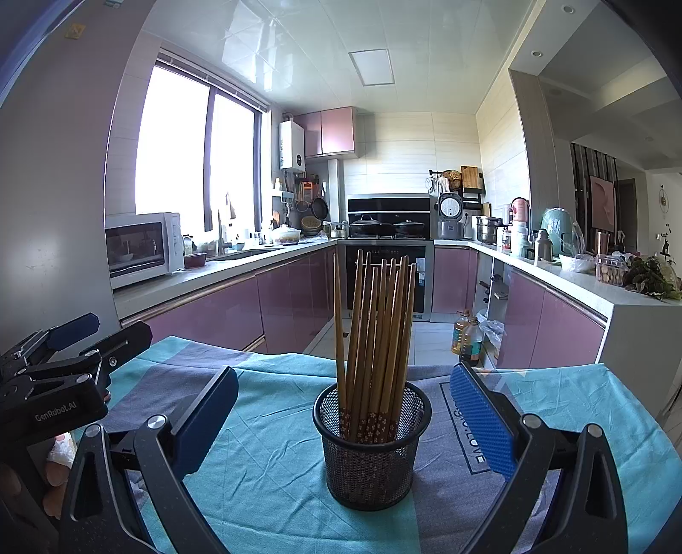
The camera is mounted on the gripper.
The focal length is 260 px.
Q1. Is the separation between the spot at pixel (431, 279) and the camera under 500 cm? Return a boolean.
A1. True

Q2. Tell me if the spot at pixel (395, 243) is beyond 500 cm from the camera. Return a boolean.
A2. False

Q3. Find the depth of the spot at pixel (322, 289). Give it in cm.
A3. 218.8 cm.

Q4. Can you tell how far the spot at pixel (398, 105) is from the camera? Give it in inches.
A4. 86.1 in.

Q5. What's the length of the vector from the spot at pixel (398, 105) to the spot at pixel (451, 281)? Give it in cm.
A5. 193.0 cm.

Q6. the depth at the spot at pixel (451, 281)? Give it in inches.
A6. 89.4 in.

